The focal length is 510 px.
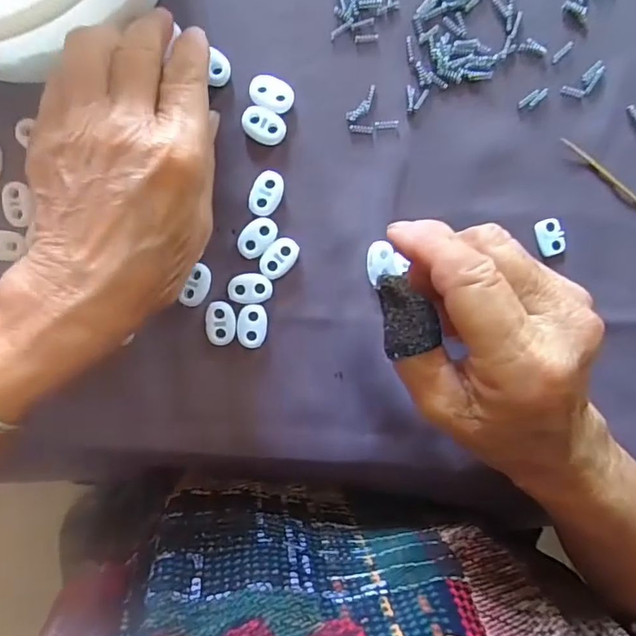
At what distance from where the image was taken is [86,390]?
0.830 feet

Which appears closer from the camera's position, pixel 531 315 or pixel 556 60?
pixel 531 315

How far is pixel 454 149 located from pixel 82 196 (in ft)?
0.592

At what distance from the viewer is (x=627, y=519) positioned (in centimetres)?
23.0

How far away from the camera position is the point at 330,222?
26.6 centimetres

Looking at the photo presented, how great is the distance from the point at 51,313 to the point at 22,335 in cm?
1.5

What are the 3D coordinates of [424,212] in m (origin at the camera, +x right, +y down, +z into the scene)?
(0.054, -0.054, 0.266)

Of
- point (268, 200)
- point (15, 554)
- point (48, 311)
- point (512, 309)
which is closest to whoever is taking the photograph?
point (512, 309)

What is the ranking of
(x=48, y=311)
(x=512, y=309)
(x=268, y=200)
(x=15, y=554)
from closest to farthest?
(x=512, y=309), (x=48, y=311), (x=268, y=200), (x=15, y=554)

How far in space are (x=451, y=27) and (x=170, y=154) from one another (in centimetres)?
16.3

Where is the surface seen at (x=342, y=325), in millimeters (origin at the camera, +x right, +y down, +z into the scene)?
(12, 4, 268)

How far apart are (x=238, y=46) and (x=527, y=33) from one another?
14.5cm

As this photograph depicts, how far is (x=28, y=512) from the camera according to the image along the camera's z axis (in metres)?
0.530

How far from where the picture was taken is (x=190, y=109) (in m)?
0.210

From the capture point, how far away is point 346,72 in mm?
265

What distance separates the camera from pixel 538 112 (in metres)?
0.270

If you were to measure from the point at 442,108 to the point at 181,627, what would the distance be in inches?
10.83

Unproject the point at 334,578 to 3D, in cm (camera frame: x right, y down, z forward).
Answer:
(0.8, 13.0, 25.0)

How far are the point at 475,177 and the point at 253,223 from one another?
0.116 m

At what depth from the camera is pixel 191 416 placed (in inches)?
10.65

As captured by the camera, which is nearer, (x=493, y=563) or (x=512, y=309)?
(x=512, y=309)

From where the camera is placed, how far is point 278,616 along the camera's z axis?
217 mm

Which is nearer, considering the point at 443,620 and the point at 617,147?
the point at 443,620
